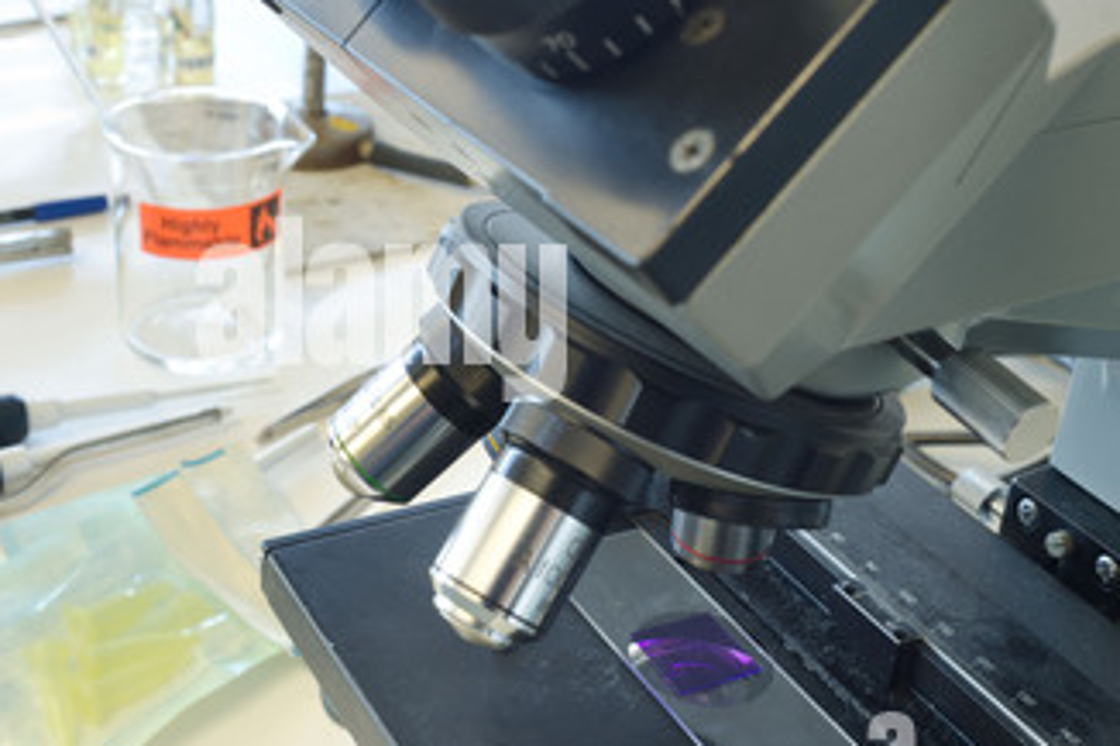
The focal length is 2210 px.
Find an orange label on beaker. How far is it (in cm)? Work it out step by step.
Location: (207, 228)
Opposite edges: (142, 235), (276, 221)
Size in the image = √((276 − 142)² + (235 − 221)²) = 135 px
Real size ≈ 4.5 cm
Depth = focal length × real size ÷ size in the image = 2210 × 4.5 ÷ 135 = 73.7 cm
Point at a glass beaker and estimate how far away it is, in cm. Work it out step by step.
Location: (200, 225)
Opposite edges: (197, 373), (204, 87)
Size in the image = √((204 − 197)² + (373 − 87)²) = 286 px
Real size ≈ 9.9 cm
Depth = focal length × real size ÷ size in the image = 2210 × 9.9 ÷ 286 = 76.5 cm
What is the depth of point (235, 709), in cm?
62.0
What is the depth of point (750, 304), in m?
0.42
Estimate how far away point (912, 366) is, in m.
0.47
